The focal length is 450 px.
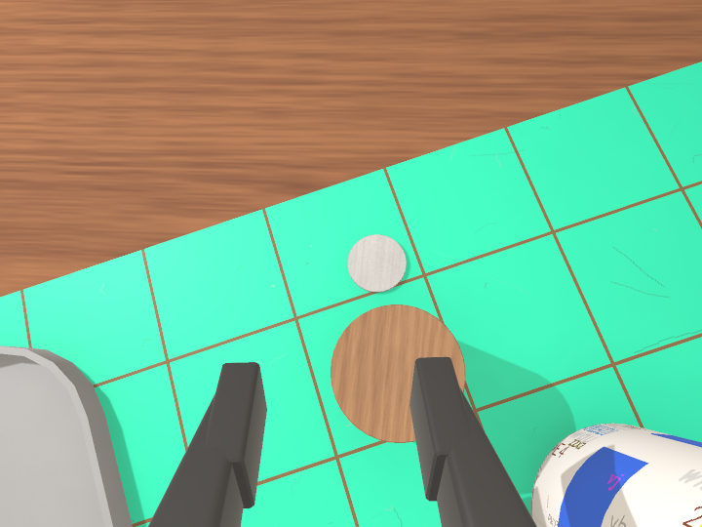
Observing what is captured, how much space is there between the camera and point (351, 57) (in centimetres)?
21.9

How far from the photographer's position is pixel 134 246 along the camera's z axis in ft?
0.68

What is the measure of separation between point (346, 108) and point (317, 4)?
0.201 feet

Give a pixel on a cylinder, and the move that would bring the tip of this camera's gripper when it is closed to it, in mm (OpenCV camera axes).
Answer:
(387, 367), offset (15, 3, 32)

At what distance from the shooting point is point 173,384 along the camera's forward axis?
191 millimetres

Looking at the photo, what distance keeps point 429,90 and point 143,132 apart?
139mm

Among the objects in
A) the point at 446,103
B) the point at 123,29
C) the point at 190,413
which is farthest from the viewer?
the point at 123,29

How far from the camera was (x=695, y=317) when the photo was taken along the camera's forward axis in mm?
181

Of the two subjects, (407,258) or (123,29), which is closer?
(407,258)

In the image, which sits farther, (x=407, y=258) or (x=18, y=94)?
(x=18, y=94)

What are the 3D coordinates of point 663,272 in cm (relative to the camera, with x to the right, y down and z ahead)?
(12.9, 0.4, 18.6)

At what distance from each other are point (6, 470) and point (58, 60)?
0.642 ft

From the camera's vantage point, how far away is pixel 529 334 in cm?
18.4

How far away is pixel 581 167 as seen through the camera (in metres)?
0.20

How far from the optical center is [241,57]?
224 mm

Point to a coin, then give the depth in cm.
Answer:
(376, 263), 19.3 cm

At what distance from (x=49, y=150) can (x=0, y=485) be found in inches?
5.92

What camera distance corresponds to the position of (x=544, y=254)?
0.627ft

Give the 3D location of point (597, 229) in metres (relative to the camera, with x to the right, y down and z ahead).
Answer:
(0.105, -0.014, 0.192)
